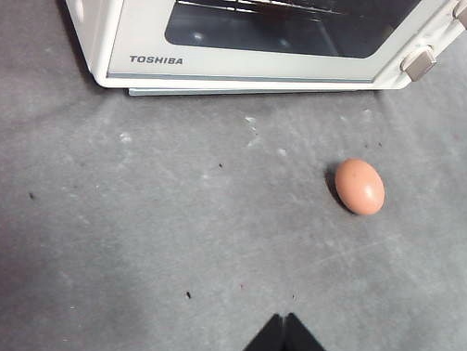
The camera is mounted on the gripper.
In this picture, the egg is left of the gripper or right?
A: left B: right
B
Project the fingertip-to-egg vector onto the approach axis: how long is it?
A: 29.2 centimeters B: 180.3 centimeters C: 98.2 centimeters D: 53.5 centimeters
A
